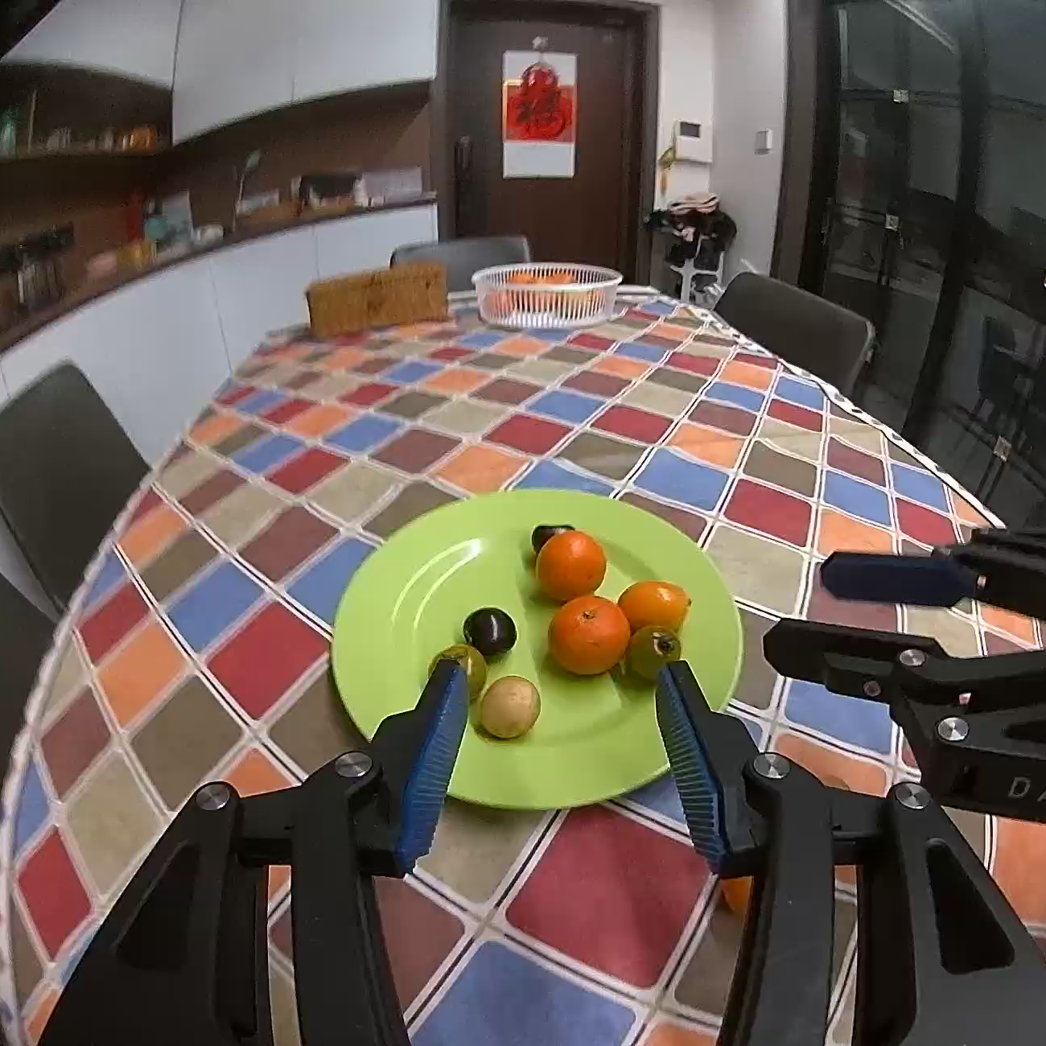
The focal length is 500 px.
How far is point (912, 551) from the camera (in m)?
0.335
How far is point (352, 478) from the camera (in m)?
0.398
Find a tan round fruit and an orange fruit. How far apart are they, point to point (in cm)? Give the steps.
Tan round fruit: pixel (511, 702), depth ≈ 20.8 cm
Orange fruit: pixel (587, 630), depth ≈ 23.3 cm
Gap across the image ≈ 4.5 cm
Depth gap = 23.3 - 20.8 = 2.5 cm
Straight-line distance = √(gap across the image² + depth gap²) = √(4.5² + 2.5²) = 5.1 cm
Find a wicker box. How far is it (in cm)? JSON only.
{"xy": [355, 302], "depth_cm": 72.9}
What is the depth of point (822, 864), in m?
0.053
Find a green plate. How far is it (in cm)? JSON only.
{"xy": [591, 746], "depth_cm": 20.8}
